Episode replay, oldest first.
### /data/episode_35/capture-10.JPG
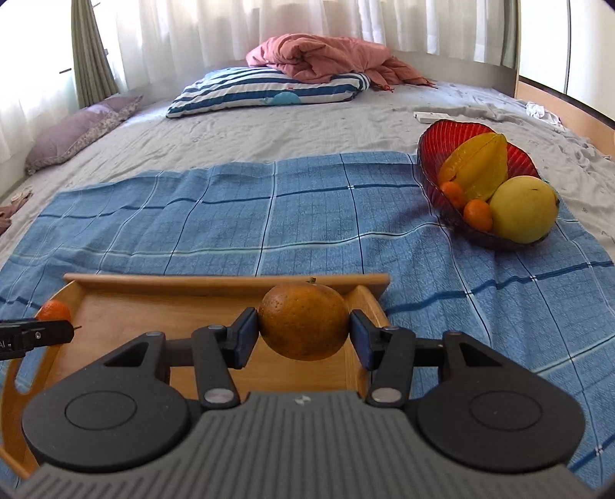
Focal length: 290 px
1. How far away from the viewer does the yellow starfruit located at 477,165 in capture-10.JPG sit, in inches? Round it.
12
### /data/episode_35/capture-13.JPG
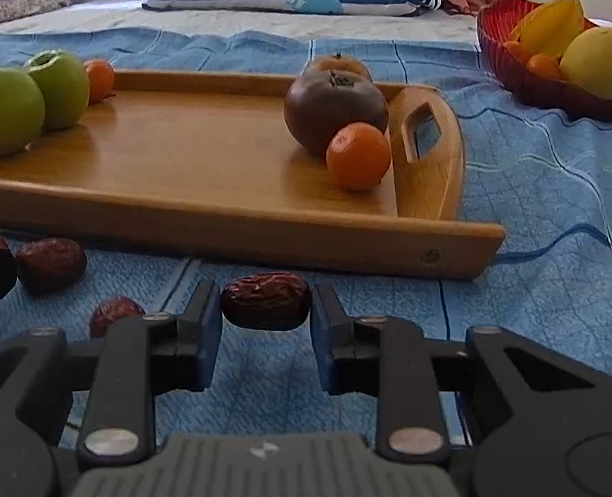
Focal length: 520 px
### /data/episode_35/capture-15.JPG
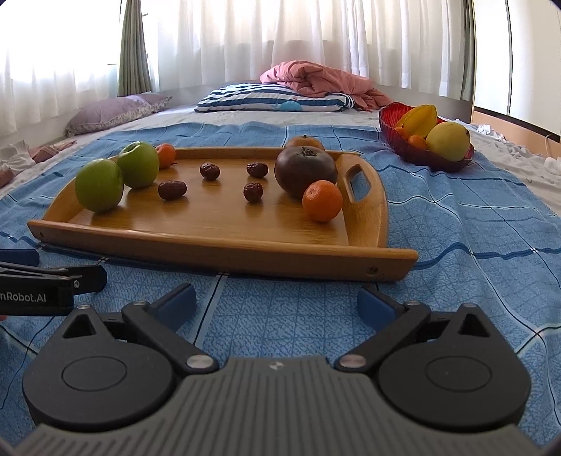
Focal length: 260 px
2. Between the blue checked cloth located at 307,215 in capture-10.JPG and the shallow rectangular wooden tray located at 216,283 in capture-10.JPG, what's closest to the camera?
shallow rectangular wooden tray
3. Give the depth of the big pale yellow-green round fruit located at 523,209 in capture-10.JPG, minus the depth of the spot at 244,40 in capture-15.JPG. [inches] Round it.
-44
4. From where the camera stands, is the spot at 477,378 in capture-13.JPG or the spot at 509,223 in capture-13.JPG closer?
spot at 477,378 in capture-13.JPG
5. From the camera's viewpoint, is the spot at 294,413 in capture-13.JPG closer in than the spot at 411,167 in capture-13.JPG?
Yes.
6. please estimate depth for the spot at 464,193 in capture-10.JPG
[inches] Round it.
12
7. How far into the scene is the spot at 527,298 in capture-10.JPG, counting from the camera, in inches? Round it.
9
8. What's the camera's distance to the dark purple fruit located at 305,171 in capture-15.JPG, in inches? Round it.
10
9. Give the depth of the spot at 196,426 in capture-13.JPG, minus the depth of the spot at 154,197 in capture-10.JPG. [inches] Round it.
-11
